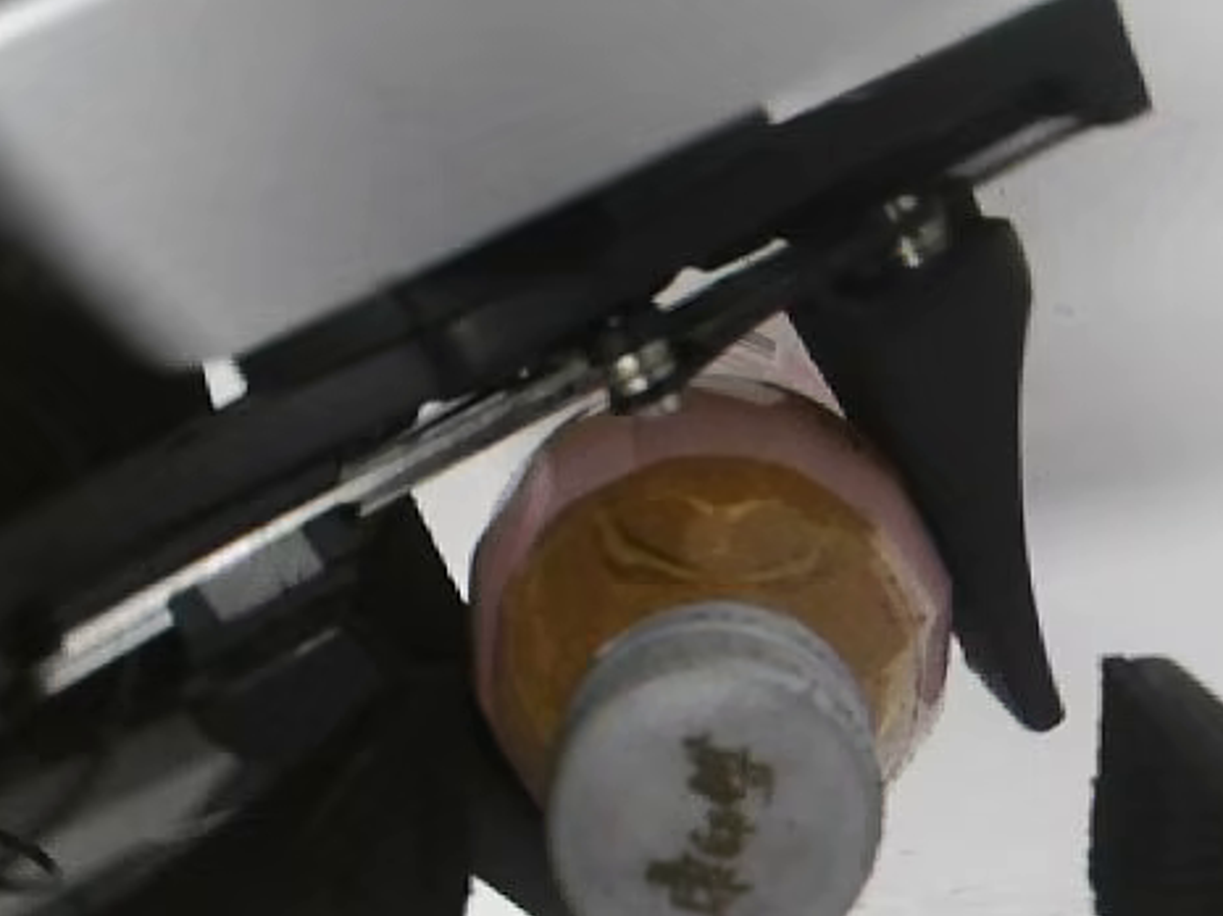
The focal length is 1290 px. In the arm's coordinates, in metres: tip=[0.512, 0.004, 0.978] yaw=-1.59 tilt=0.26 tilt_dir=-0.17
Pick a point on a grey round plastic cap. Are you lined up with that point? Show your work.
Grey round plastic cap: pixel (711, 822)
Going straight down, the gripper lands at: (790, 765)
Offset right in the picture ≈ -0.007 m
Offset up in the picture ≈ 0.002 m
Picture right, in the arm's axes = (cos(yaw), sin(yaw)) = (cos(-1.59), sin(-1.59)) = (-0.019, -1.000)
Picture up, in the arm's axes = (-sin(yaw), cos(yaw)) = (1.000, -0.019)
Move = offset right * picture right + offset up * picture up = -0.007 * (-0.019, -1.000) + 0.002 * (1.000, -0.019) = (0.002, 0.007) m
Goal = tip + move = (0.512, 0.004) + (0.002, 0.007) = (0.514, 0.011) m
Length of the move = sqrt(0.002^2 + 0.007^2) = 0.007 m
Lined up (within 0.02 m)? 0.007 < 0.02, so yes
